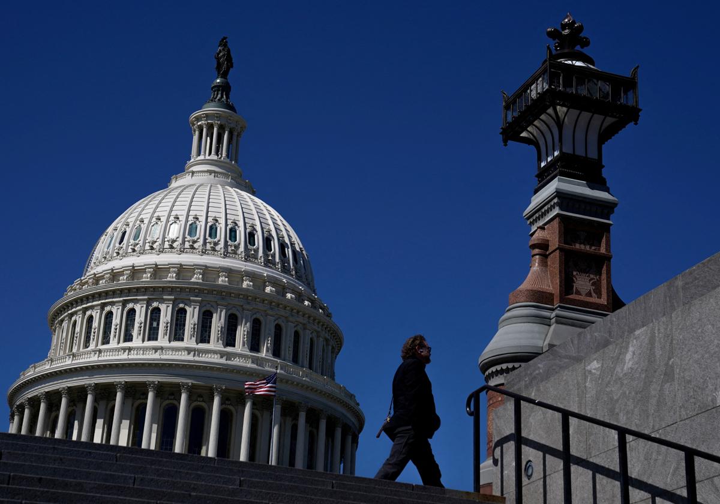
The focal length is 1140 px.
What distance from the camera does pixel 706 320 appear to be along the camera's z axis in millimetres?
10703

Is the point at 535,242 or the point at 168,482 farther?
the point at 535,242

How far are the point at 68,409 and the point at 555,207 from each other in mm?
59496

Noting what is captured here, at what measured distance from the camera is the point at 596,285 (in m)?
26.9

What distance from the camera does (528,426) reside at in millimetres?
13000

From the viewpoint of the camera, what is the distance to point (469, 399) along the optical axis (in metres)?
13.2

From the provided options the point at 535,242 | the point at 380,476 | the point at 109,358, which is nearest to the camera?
the point at 380,476

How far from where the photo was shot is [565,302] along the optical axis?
2622cm

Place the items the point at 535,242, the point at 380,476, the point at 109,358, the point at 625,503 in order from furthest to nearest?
the point at 109,358, the point at 535,242, the point at 380,476, the point at 625,503

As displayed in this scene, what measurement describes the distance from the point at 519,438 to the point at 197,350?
68.9 m

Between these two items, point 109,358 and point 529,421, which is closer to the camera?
point 529,421

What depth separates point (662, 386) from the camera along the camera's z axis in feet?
36.6

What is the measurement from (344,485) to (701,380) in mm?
3659

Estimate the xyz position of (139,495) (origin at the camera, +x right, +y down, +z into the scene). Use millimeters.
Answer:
(-1955, 2163, 10070)

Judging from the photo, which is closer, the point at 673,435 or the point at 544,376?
the point at 673,435

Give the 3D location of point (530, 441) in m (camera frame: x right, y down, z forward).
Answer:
(1.93, 2.14, 12.84)

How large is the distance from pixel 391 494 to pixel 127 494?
291 centimetres

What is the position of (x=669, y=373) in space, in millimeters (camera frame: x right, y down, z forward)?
(3023, 1188, 11102)

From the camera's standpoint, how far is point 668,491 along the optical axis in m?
10.6

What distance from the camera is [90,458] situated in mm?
10961

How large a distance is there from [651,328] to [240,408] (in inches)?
2723

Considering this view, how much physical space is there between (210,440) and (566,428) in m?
66.8

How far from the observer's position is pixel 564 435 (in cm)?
1116
